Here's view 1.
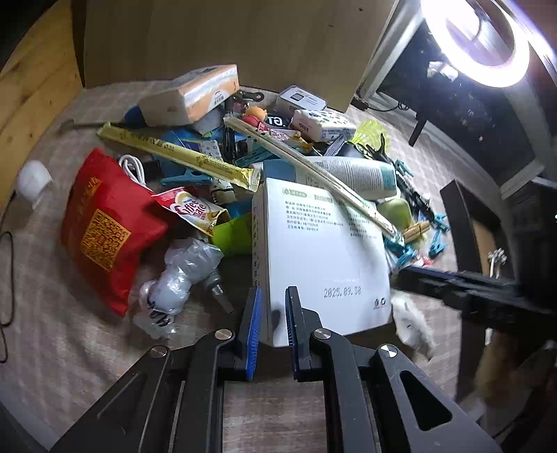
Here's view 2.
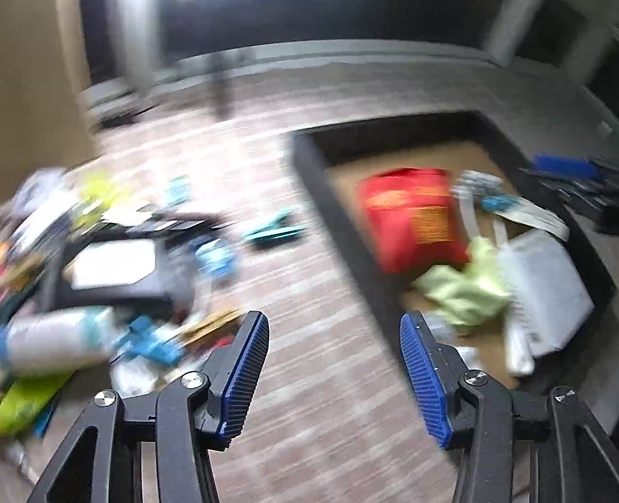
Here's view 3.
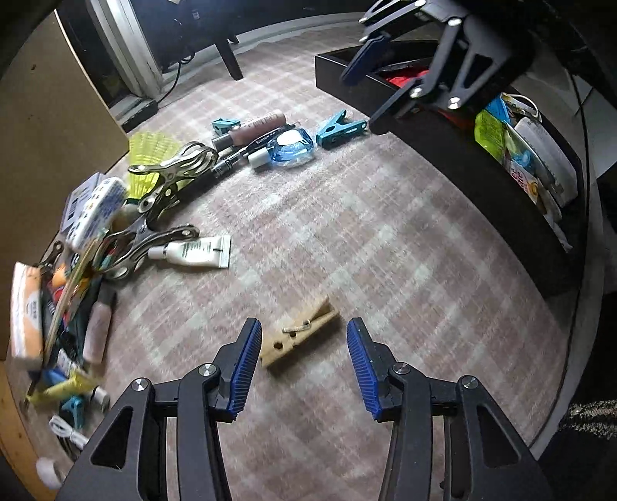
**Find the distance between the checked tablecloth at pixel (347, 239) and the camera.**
168 mm.

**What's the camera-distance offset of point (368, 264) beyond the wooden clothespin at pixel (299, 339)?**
25 mm.

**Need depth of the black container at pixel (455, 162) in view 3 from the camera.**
167 mm.

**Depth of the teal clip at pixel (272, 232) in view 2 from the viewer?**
292 mm.

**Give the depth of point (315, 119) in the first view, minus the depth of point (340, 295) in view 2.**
-58 mm.

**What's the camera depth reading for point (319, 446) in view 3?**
123 mm.

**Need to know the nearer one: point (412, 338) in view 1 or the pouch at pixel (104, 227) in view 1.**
The pouch at pixel (104, 227) in view 1.

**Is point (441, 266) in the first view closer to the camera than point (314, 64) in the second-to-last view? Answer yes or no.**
Yes.

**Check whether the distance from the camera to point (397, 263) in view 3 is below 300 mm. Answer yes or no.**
Yes.

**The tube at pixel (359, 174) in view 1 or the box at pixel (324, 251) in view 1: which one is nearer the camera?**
The box.

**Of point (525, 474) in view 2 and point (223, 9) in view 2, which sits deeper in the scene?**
Point (223, 9) in view 2.

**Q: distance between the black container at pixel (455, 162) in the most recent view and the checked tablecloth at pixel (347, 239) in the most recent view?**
127 mm.

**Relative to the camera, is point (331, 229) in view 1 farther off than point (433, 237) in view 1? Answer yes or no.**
No.

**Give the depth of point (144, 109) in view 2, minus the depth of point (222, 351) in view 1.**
307 mm.

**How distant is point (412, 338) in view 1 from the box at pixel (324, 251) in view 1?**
122 mm.

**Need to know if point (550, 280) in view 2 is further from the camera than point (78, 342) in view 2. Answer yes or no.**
Yes.

